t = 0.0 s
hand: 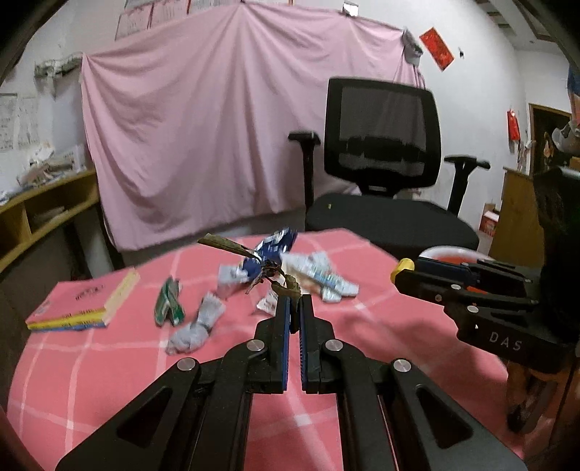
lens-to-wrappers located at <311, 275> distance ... 9.6 in
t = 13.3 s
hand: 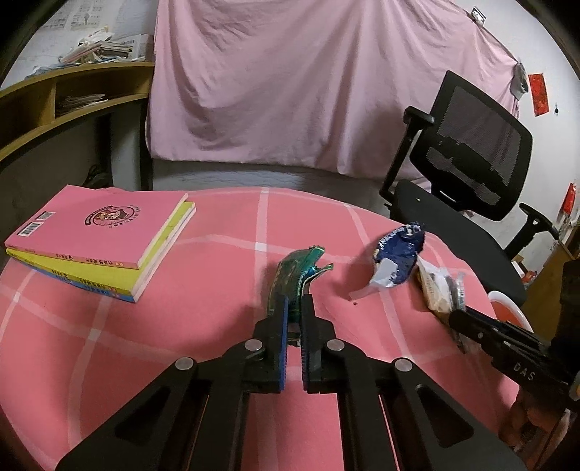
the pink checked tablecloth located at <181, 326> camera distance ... 4.5 in
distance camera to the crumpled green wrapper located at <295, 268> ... 5.3 in
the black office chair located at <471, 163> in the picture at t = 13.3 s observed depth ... 22.1 in
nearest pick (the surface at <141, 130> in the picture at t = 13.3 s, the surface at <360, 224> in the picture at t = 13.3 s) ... the surface at <360, 224> in the picture at t = 13.3 s
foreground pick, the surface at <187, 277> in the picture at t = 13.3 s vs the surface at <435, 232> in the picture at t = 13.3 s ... the surface at <187, 277> in the picture at t = 13.3 s
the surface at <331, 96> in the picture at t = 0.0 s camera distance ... 28.2 in
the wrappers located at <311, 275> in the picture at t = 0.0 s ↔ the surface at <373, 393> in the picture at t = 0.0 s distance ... 7.6 in
